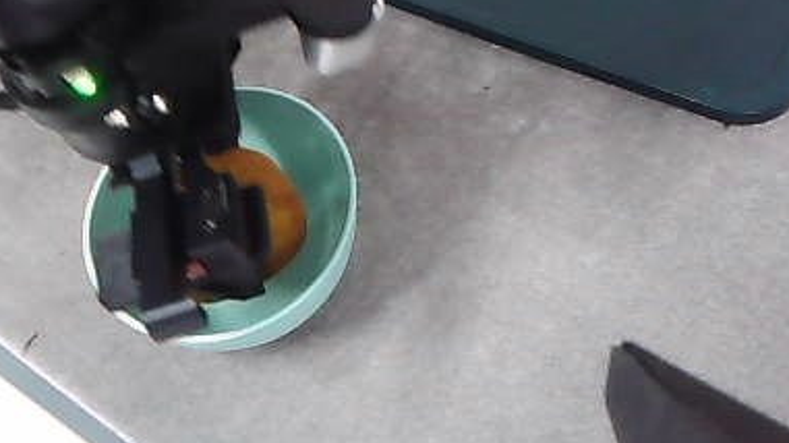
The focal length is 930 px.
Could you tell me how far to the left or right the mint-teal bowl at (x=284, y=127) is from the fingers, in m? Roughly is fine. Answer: Right by 0.01 metres
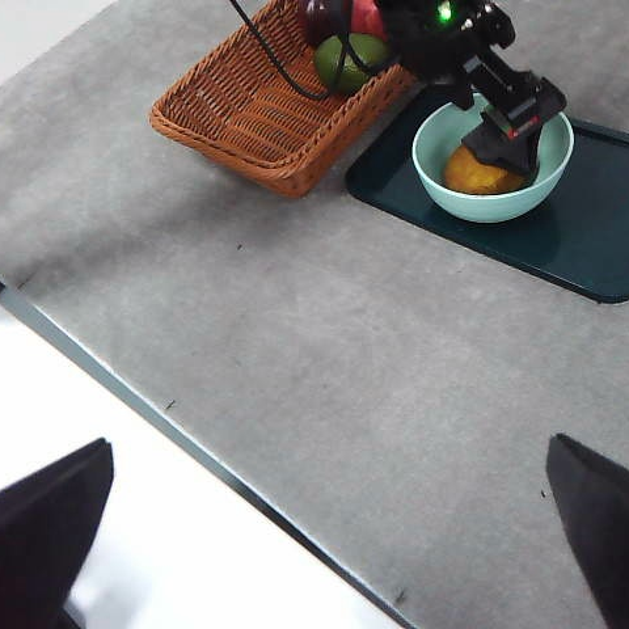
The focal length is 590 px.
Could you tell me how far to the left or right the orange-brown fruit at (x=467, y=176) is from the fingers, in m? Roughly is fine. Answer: Right by 0.11 metres
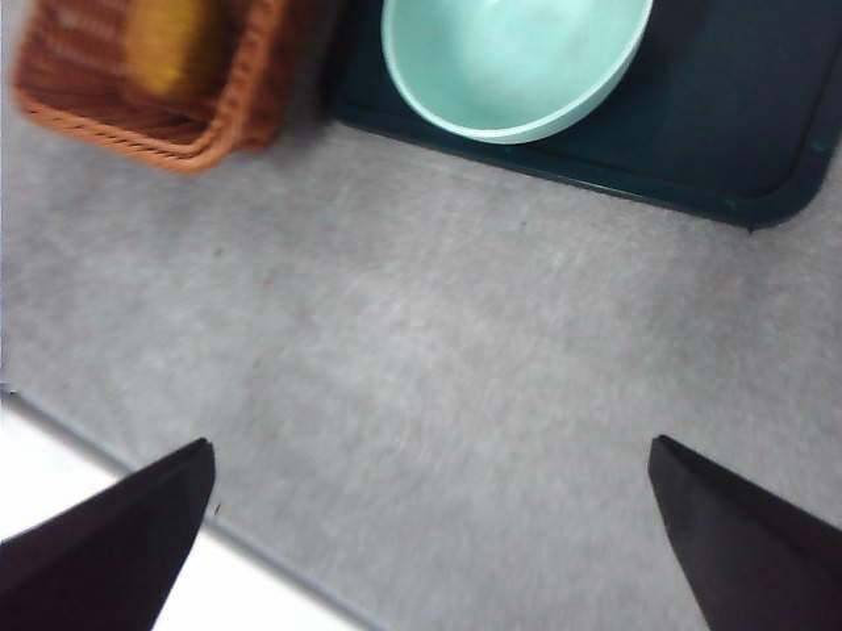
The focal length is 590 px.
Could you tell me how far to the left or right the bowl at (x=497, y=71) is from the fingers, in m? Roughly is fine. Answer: Right by 0.03 metres
